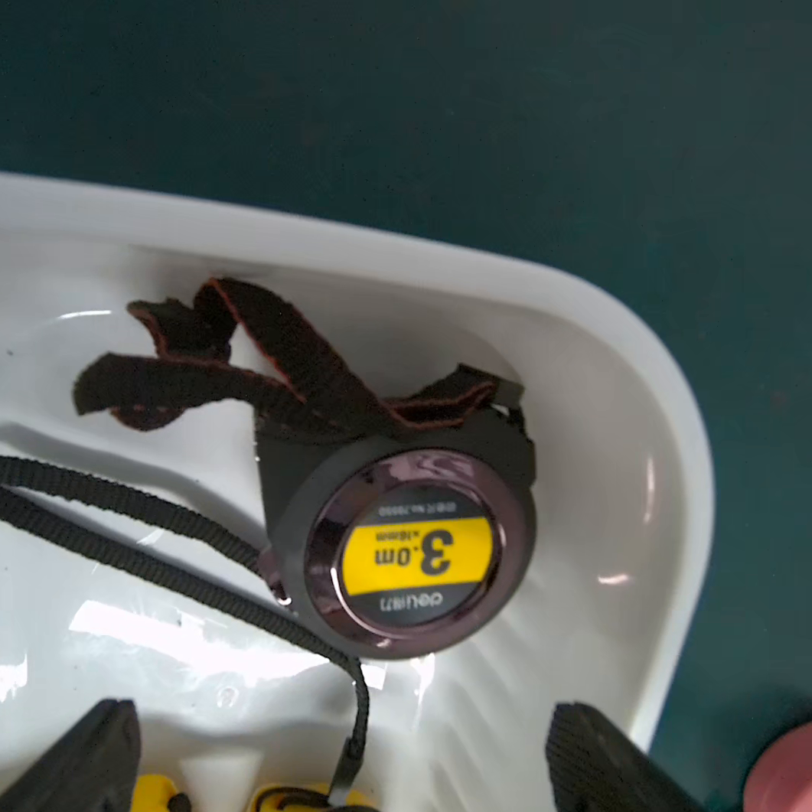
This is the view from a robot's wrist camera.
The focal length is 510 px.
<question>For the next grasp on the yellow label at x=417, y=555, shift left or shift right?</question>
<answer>right</answer>
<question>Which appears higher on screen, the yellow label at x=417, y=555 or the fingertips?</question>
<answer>The yellow label at x=417, y=555.</answer>
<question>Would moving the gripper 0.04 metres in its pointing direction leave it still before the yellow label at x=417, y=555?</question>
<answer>No.</answer>
